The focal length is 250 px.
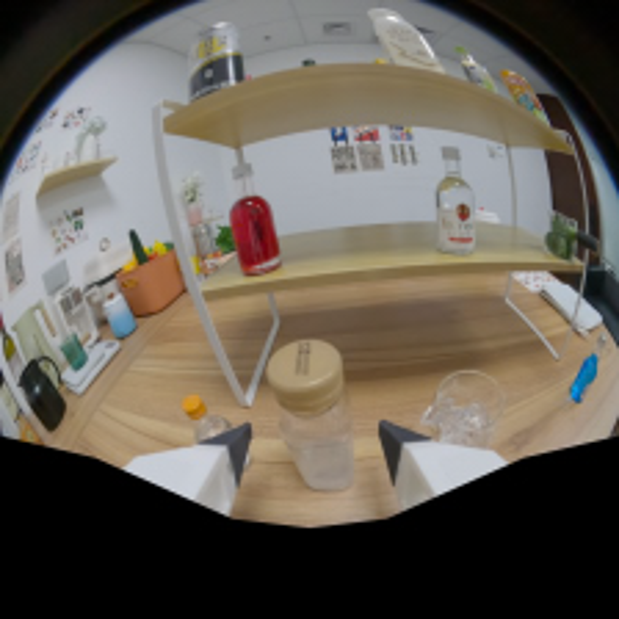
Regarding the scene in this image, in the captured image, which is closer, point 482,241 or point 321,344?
point 321,344

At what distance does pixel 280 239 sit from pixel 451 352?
29.9 centimetres

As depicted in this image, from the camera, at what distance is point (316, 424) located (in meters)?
0.117

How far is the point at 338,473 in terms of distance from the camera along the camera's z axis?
0.145 m

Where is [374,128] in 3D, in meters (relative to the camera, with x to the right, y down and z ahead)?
(0.519, -1.466, 1.462)

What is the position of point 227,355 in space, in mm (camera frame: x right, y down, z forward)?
(-137, 74, 385)

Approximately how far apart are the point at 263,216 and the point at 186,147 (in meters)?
1.638

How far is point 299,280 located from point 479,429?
0.183m

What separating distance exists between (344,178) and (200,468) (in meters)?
2.012

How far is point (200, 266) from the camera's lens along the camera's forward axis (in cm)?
64.4

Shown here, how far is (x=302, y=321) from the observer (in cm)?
44.1

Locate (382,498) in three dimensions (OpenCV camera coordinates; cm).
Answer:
(6.3, 16.3, 15.4)

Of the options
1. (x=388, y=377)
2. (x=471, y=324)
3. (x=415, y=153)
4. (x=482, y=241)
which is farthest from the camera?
(x=415, y=153)

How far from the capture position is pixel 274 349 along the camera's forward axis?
0.381 metres

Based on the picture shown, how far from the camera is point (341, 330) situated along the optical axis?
398 mm

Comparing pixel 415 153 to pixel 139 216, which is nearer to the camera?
pixel 139 216

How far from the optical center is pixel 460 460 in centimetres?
6.5

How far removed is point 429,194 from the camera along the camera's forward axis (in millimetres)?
1675

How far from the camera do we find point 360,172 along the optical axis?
1.671 m

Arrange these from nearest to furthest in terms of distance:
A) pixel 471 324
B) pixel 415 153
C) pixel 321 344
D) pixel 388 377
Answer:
pixel 321 344, pixel 388 377, pixel 471 324, pixel 415 153

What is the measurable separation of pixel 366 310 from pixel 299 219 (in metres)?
1.672

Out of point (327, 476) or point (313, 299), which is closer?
point (327, 476)

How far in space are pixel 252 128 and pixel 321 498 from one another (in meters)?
0.395
